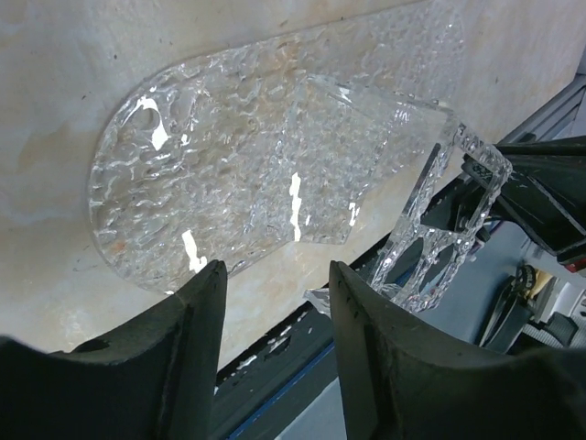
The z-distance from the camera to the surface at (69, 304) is 16.2 cm.
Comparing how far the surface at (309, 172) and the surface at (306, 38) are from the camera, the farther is the surface at (309, 172).
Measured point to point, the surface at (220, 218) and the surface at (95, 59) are 9.5 cm apart.
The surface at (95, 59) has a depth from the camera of 13.3 cm.
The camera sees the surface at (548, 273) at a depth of 84.6 cm.
